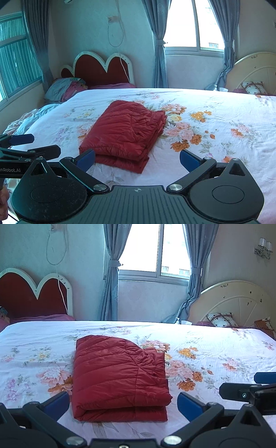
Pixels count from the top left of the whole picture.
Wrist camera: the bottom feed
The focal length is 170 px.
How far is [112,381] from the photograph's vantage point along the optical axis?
1.157ft

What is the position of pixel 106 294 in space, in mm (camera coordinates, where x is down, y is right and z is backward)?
(-382, -273, -1445)

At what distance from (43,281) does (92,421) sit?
1.48 meters

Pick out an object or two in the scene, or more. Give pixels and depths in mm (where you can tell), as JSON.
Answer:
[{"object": "twin wall lamp", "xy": [264, 247]}, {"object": "patterned cushion", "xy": [221, 319], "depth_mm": 1705}, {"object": "red headboard", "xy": [23, 294], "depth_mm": 1310}, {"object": "bright window", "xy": [157, 239]}, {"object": "wide bed", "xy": [17, 345], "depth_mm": 522}, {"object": "white cable", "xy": [55, 265]}]

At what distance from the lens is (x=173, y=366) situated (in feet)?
1.84

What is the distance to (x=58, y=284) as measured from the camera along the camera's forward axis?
4.534 ft

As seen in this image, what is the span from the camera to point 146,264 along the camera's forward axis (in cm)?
158.9

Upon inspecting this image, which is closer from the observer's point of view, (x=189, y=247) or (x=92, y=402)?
(x=92, y=402)

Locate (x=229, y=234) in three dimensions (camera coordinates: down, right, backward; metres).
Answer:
(-1.196, 1.079, -1.421)

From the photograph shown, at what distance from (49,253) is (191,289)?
57.47 inches

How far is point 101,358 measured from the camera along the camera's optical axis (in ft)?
1.47

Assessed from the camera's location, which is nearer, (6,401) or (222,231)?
(6,401)

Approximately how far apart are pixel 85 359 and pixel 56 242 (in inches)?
54.43

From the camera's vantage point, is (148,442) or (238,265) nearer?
(148,442)

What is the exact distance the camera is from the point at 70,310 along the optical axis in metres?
1.51

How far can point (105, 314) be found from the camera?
1519mm

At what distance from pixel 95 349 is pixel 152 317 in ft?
4.42

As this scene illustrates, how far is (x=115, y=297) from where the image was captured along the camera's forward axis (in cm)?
147.0
